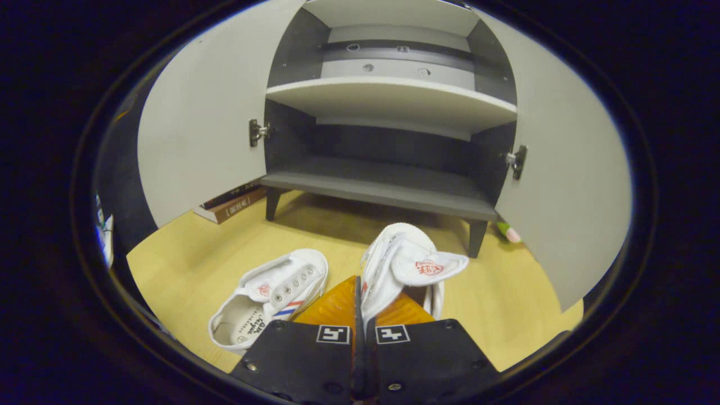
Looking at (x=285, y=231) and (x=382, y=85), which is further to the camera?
(x=285, y=231)

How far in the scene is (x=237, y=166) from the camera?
9.97 inches

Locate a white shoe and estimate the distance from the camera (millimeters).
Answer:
(402, 264), 127 millimeters

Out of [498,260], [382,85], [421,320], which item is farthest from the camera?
[498,260]

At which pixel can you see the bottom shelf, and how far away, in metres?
(382, 183), 0.310 metres

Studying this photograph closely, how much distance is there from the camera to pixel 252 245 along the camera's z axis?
30.9cm

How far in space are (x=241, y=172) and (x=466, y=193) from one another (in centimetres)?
41.7

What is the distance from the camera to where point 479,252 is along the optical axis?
0.321 m

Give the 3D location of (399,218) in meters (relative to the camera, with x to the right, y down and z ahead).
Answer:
(0.094, 0.033, 0.438)

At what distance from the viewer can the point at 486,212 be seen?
23.7 cm

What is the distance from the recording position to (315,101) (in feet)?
0.996

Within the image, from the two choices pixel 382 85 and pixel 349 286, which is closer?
pixel 349 286

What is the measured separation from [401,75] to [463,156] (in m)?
0.331

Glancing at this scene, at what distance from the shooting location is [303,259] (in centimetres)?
24.0

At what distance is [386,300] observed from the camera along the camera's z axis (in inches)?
4.02

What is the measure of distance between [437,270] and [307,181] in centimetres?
25.5

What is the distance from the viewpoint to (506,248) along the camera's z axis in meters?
0.326

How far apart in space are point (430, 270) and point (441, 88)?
0.255 m

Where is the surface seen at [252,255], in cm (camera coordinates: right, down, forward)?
(-20.5, 10.5, 28.5)
